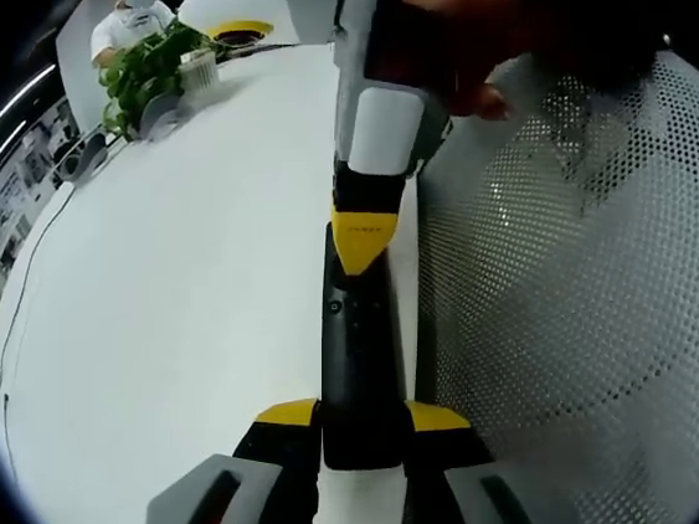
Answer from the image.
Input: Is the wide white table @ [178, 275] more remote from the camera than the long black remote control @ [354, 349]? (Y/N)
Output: Y
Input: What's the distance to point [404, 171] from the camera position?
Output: 8.5 centimeters
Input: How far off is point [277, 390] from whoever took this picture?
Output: 12.3 centimeters
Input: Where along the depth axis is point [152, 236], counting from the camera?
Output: 19.9 centimeters
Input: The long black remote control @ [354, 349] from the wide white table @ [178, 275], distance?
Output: 14.6 centimeters
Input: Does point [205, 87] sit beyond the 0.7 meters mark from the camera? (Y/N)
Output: N
